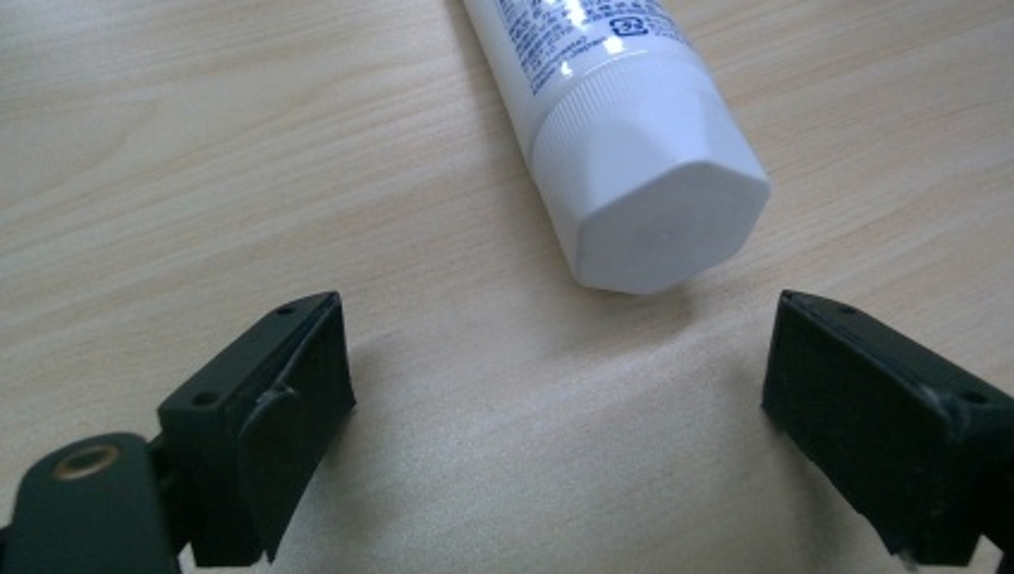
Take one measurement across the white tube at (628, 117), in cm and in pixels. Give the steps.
True size ~ 3.7 cm
Edge pixels: (526, 161), (711, 83)
Apparent size = sqrt((711 - 526)**2 + (161 - 83)**2) = 201 px
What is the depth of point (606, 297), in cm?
12.0
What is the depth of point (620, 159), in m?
0.087
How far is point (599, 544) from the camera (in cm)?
9.7
